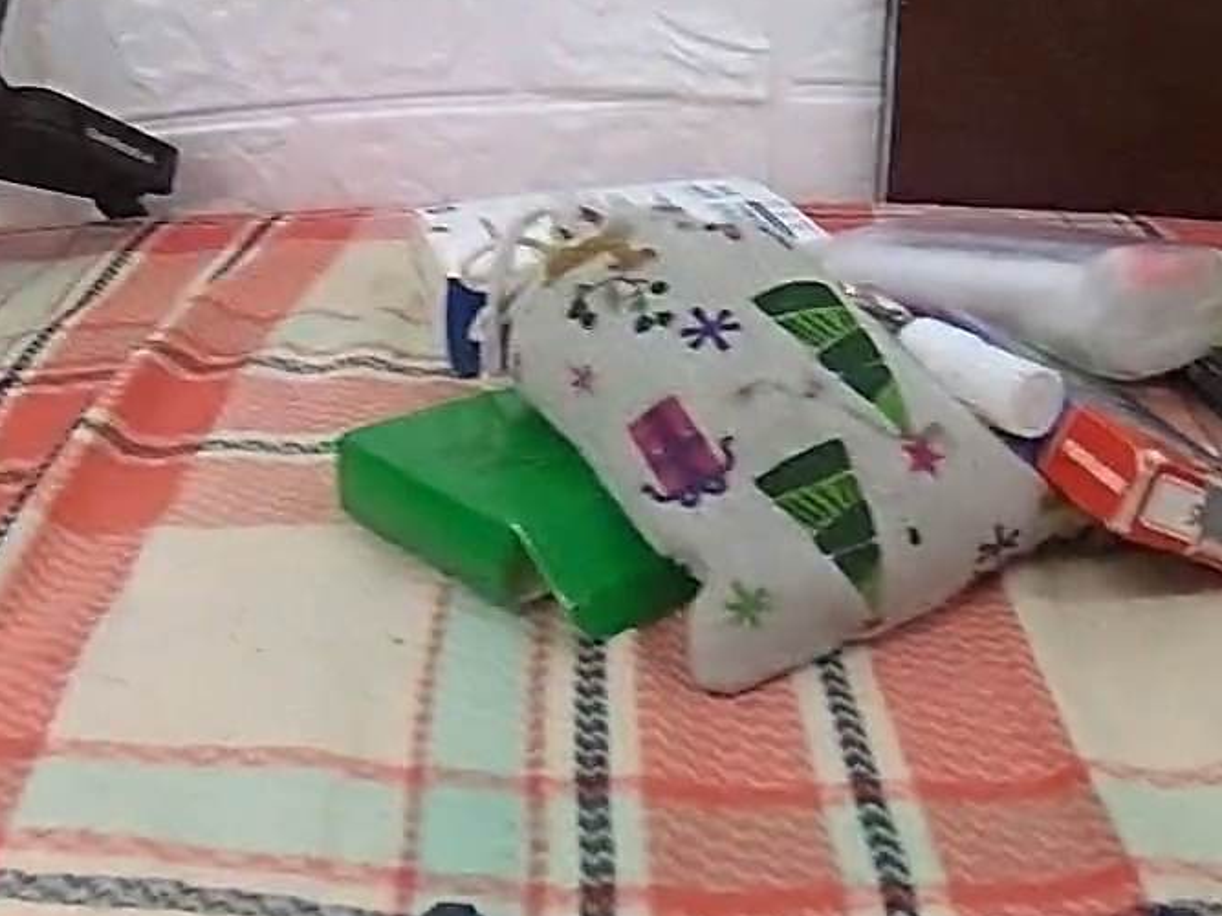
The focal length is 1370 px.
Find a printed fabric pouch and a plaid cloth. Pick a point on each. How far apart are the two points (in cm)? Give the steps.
Printed fabric pouch: at (766, 435), depth ≈ 26.8 cm
Plaid cloth: at (22, 682), depth ≈ 25.0 cm
Difference in the image plane ≈ 16.2 cm
Depth difference = 26.8 - 25.0 = 1.8 cm
Distance = √(difference in the image plane² + depth difference²) = √(16.2² + 1.8²) = 16.3 cm
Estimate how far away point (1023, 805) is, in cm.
24.1
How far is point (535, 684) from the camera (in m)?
0.263
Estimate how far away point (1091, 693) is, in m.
0.266
